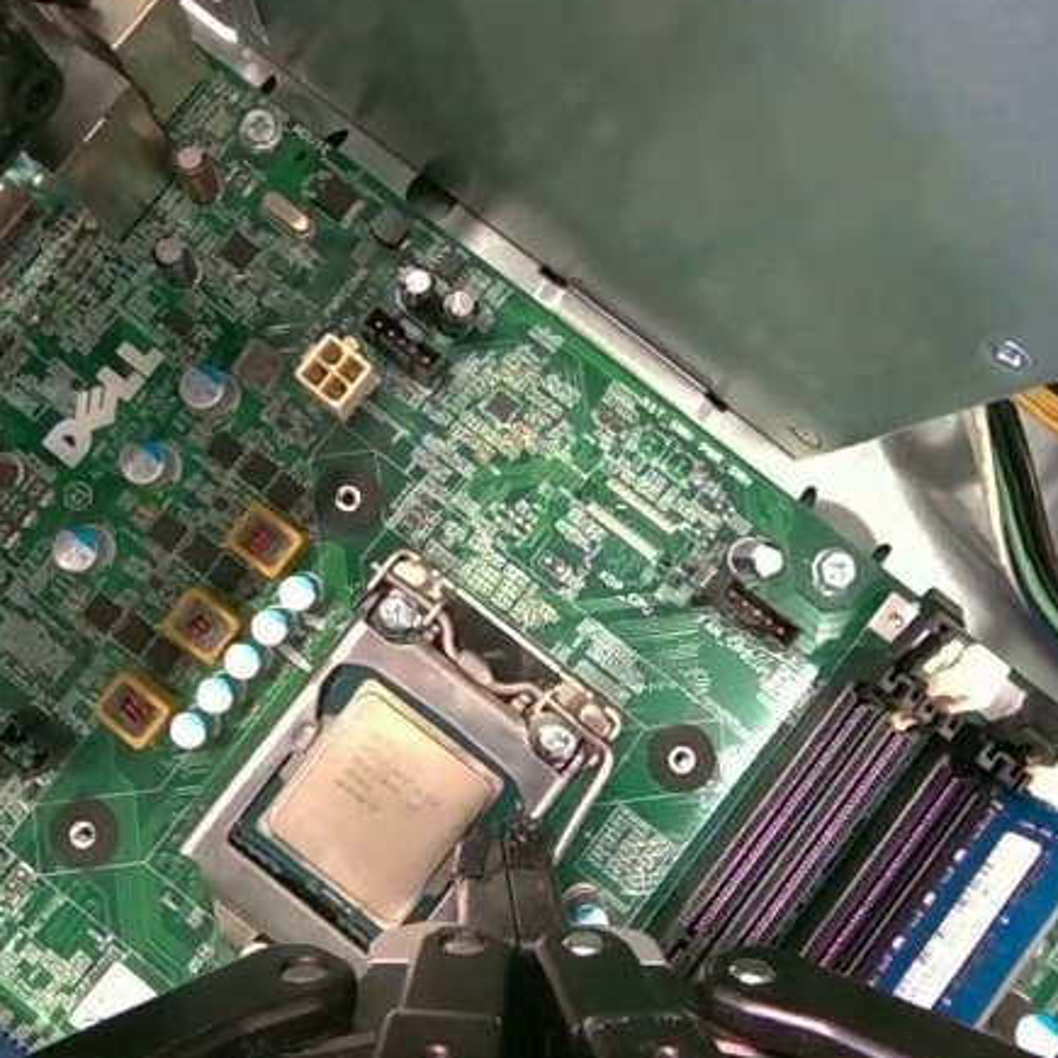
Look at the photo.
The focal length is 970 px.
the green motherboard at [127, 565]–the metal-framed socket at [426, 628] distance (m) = 0.056
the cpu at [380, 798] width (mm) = 30
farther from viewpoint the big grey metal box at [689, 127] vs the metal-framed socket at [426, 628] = metal-framed socket
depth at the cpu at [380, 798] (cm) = 16.5
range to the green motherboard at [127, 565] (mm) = 174
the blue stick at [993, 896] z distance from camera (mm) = 148
